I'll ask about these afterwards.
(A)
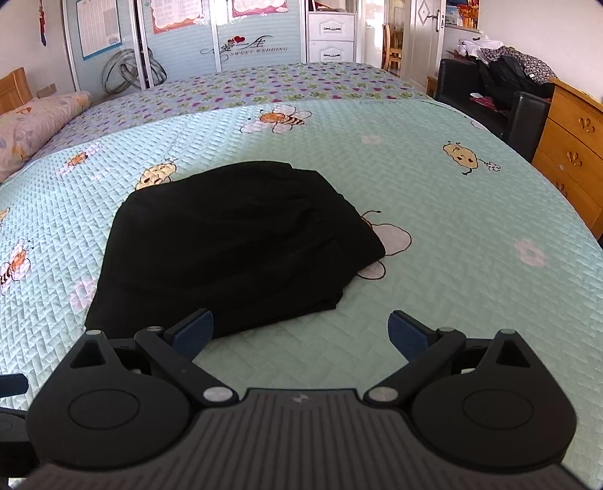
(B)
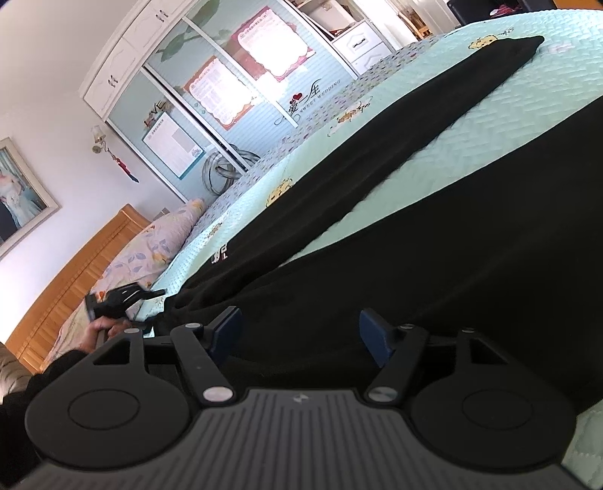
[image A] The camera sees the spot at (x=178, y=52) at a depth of 179.0 centimetres.
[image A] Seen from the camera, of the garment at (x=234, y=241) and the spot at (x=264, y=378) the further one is the garment at (x=234, y=241).
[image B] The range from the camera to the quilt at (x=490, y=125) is 21.1 centimetres.
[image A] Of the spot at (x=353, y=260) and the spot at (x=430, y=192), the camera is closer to the spot at (x=353, y=260).
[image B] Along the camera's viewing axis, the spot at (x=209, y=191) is 273.6 centimetres out.
